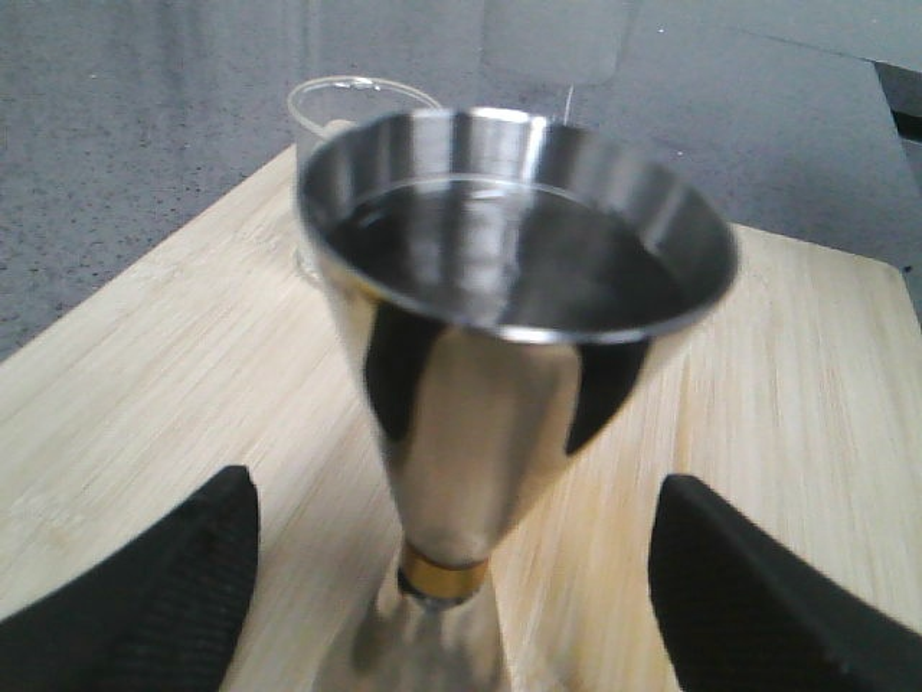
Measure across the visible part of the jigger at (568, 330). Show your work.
Actual size ≈ 4.0 cm
Endpoints: (359, 383), (725, 291)
Size in pixels = √((725 - 359)² + (383 - 291)²) = 377 px
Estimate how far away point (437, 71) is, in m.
0.493
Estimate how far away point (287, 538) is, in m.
0.172
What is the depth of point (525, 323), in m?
0.089
